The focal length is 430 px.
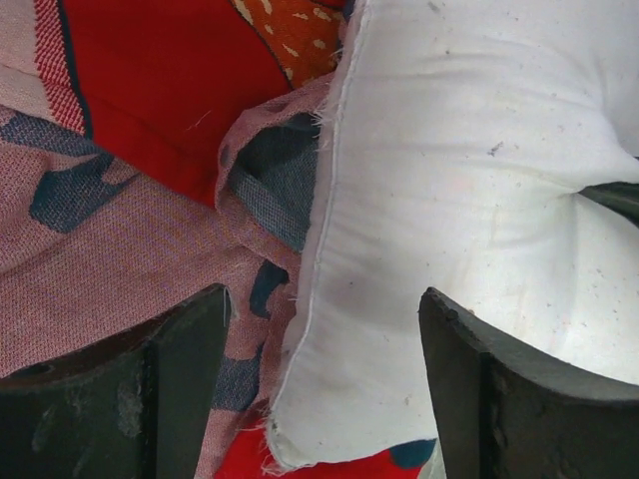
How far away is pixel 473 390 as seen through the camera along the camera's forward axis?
87 millimetres

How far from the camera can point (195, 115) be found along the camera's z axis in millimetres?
228

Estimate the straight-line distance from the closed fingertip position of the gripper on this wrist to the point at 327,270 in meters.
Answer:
0.045

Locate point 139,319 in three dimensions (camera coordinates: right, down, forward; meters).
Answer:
(-0.102, 0.046, 0.250)

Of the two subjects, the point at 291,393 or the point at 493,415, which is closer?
the point at 493,415

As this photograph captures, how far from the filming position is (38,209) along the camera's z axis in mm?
218

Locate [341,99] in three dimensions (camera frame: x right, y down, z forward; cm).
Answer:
(1.0, -6.1, 18.7)

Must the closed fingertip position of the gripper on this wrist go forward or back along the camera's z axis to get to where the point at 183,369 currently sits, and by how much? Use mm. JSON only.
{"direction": "back", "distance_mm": 43}

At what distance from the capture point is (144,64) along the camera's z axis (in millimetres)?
218

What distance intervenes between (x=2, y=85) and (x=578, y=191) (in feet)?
0.837

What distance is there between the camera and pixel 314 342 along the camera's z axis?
7.86 inches

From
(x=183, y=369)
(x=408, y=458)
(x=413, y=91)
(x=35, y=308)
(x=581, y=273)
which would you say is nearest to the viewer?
(x=183, y=369)

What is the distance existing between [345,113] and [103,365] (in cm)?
14.1

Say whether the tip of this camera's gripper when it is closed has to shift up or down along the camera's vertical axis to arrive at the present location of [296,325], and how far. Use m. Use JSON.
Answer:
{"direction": "down", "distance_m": 0.023}

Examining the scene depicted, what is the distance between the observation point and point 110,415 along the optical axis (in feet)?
0.243

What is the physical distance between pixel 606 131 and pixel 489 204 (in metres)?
0.060

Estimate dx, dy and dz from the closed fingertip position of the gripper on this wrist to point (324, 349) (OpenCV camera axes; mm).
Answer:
(1, 32, 46)

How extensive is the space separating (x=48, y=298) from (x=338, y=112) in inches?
7.15

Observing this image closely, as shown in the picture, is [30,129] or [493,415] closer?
[493,415]

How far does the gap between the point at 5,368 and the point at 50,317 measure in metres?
0.032

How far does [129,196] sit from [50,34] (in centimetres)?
8.4

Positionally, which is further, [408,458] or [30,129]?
[408,458]

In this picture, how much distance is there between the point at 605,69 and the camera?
0.185m

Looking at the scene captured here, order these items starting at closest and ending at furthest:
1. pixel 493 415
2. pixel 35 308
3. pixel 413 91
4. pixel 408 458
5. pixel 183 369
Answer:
1. pixel 493 415
2. pixel 183 369
3. pixel 413 91
4. pixel 35 308
5. pixel 408 458

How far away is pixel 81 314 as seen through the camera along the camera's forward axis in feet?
0.786

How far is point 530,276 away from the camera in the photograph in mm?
177

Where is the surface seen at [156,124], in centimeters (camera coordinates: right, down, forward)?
(-8.1, -5.7, 21.8)
